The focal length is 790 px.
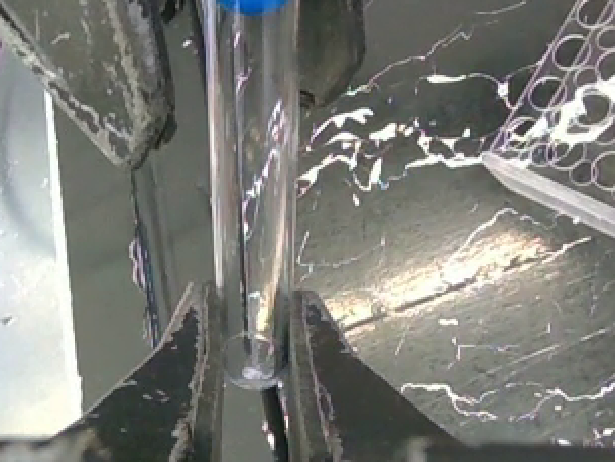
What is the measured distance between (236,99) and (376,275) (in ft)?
0.906

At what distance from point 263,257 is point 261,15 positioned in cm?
3.9

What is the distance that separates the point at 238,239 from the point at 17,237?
1.424 ft

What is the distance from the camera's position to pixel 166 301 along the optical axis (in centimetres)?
43.2

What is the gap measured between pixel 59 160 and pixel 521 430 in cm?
33.5

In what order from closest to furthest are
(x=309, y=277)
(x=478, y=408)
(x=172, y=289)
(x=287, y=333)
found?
1. (x=287, y=333)
2. (x=478, y=408)
3. (x=309, y=277)
4. (x=172, y=289)

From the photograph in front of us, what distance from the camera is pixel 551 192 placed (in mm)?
312

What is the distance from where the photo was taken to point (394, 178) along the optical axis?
381mm

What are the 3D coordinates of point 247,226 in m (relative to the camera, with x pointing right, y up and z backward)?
(-0.009, 0.001, -0.116)

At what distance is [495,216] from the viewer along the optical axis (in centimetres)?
35.0

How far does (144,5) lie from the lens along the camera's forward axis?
0.085 meters

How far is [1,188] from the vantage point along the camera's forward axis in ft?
1.754

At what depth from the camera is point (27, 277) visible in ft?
1.629

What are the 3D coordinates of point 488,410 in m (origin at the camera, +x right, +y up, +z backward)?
(0.074, -0.073, -0.331)

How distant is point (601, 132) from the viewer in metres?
0.334

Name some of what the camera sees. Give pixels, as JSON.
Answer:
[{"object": "clear blue-capped test tube", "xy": [242, 113]}]

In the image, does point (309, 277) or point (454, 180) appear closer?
point (454, 180)

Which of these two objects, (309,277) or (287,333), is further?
(309,277)
